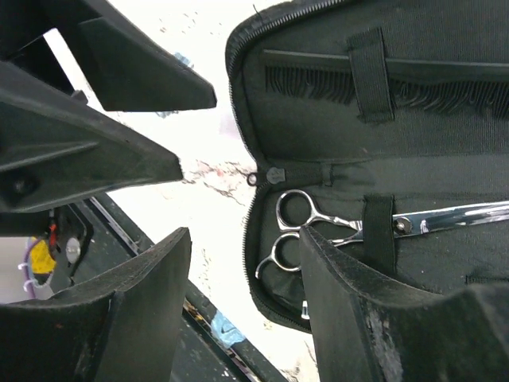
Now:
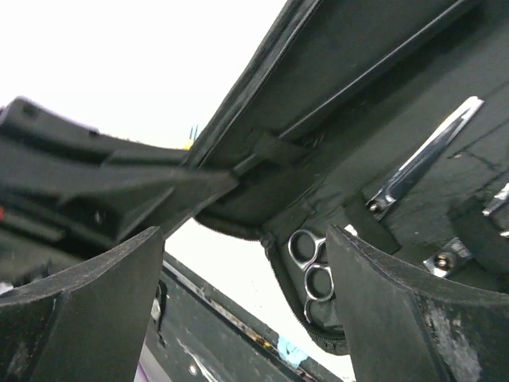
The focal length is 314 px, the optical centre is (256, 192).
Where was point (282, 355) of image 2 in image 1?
[215, 332]
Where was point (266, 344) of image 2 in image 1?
[198, 316]
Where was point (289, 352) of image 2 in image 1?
[223, 332]
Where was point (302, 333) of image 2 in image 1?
[248, 316]
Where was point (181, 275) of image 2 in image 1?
[114, 221]
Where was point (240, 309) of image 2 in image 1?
hidden
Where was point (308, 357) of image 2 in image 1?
[245, 340]
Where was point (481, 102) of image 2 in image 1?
out of view
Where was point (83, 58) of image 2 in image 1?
out of view
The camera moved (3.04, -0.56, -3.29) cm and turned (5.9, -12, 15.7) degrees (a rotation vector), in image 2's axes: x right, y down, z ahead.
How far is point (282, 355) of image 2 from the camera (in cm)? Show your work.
Same point in image 1: (215, 332)
Lens distortion: small
With the camera's turn undone = (215, 332) rotated by (-5.9, 12, -15.7) degrees = (326, 371)
Shift in x = 326 - 282 = 44 px
Pixels from centre = 326 - 256 = 70 px
Depth = (focal length * move right - pixels from centre * move ahead) / shift = (314 * 3.04 - 70 * (-3.29)) / 44 = (954.56 - (-230.3)) / 44 = 1184.86 / 44 = 26.9 cm
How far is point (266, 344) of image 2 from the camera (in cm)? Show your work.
Same point in image 1: (198, 316)
Lens distortion: small
With the camera's turn undone = (198, 316) rotated by (-5.9, 12, -15.7) degrees = (304, 357)
Shift in x = 304 - 266 = 38 px
Pixels from centre = 304 - 256 = 48 px
Depth = (focal length * move right - pixels from centre * move ahead) / shift = (314 * 3.04 - 48 * (-3.29)) / 38 = (954.56 - (-157.92)) / 38 = 1112.48 / 38 = 29.3 cm
